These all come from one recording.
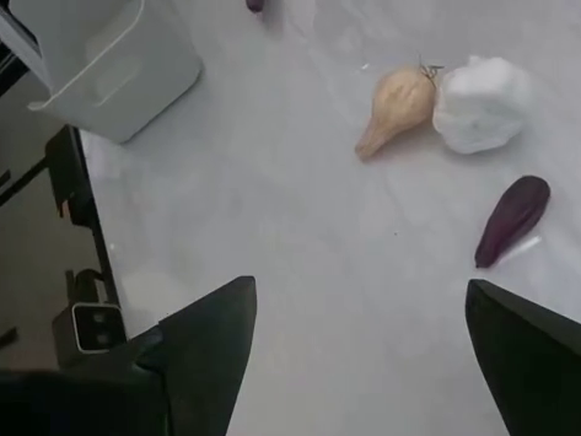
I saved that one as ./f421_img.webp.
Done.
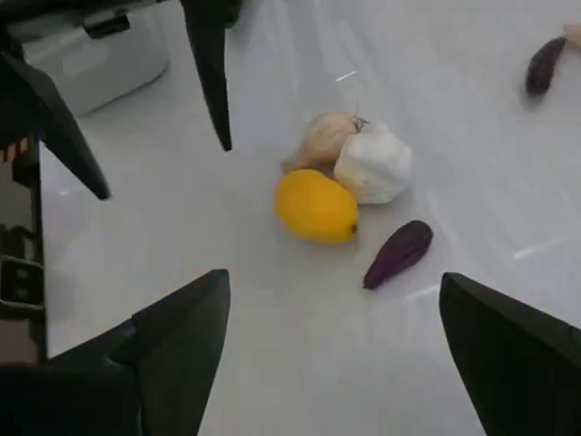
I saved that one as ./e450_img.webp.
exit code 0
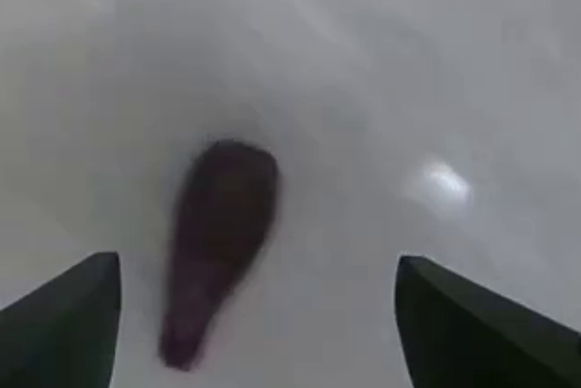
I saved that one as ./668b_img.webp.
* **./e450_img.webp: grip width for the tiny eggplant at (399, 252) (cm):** 2.3
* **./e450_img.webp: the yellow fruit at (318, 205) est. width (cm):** 6.1
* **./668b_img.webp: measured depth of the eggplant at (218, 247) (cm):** 13.6
